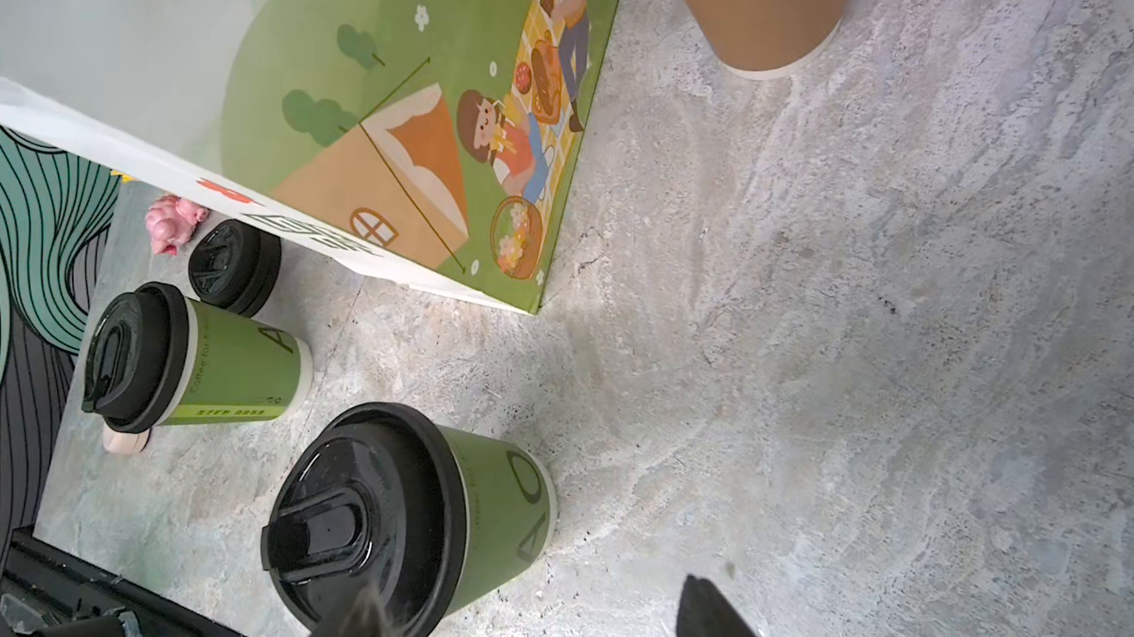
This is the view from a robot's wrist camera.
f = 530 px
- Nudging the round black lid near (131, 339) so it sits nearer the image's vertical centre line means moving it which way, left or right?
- right
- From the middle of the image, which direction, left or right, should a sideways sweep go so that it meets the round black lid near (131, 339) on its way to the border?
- left
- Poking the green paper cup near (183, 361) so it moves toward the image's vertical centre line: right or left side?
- left
